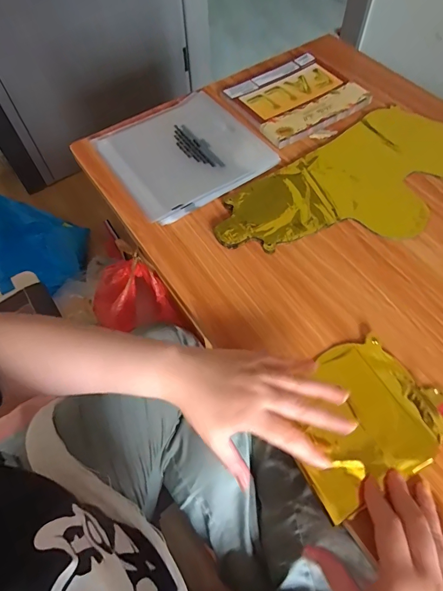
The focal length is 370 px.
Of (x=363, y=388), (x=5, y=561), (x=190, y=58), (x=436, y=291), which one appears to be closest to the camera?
(x=5, y=561)

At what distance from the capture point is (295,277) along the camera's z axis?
0.448m

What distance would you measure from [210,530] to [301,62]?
30.20 inches

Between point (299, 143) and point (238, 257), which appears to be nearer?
point (238, 257)

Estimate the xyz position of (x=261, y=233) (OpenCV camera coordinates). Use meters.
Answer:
(0.051, -0.080, 0.478)

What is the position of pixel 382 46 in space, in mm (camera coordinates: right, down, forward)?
(384, -592, 877)

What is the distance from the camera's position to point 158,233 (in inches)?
19.09

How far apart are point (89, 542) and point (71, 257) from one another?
120.6 cm

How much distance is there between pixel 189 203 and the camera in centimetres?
49.7

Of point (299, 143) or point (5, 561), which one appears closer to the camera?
point (5, 561)

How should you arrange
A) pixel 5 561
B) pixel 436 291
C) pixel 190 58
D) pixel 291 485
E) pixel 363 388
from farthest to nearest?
pixel 190 58
pixel 291 485
pixel 436 291
pixel 363 388
pixel 5 561

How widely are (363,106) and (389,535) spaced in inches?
23.05

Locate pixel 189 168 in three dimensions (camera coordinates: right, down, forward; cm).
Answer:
(-4.6, -18.7, 54.2)

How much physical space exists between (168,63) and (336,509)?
1753 millimetres

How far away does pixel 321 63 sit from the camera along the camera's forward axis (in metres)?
0.655

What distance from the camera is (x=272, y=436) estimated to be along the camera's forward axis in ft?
1.076

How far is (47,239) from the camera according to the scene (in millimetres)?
1340

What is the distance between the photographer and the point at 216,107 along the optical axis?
0.579 m

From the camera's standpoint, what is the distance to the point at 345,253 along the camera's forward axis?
18.30 inches

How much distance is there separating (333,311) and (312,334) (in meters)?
0.040

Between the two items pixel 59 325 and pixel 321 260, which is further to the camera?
pixel 321 260

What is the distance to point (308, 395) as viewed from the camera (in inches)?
12.97

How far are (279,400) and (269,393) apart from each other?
1.0 cm
